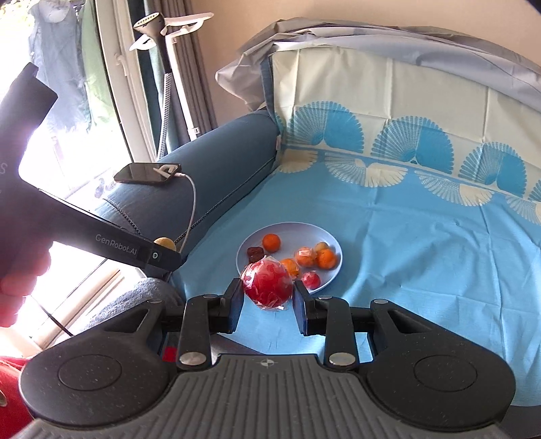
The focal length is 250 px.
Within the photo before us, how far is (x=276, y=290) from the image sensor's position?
0.124 metres

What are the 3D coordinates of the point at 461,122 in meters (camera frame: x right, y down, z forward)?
(0.566, -0.304, 0.537)

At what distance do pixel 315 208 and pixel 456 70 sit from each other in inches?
23.56

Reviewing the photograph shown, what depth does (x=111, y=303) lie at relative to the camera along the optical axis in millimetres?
341

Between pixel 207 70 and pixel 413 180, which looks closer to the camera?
pixel 413 180

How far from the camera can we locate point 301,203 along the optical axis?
0.630 metres

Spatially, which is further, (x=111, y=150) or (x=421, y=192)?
(x=111, y=150)

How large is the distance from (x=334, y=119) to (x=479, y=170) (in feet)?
1.637

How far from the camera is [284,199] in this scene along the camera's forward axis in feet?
2.137

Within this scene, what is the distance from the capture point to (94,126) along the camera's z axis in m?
1.276

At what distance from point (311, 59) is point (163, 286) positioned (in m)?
0.763

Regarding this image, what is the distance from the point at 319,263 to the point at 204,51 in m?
1.123

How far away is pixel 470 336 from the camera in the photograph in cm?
27.5

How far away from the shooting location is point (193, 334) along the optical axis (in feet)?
0.228

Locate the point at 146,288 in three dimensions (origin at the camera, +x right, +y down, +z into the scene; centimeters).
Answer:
(-21.1, 10.9, 39.3)

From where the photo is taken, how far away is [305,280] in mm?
408

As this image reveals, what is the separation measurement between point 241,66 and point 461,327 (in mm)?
941

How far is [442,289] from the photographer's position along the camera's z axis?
1.187 ft

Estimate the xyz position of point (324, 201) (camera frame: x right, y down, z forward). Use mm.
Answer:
(140, -63, 630)

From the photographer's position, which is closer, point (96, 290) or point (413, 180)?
point (413, 180)

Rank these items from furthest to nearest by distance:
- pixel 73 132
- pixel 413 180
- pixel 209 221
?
pixel 73 132 > pixel 413 180 > pixel 209 221

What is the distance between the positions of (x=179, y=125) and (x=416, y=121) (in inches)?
37.20

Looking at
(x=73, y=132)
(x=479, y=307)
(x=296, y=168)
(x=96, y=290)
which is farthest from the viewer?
(x=73, y=132)
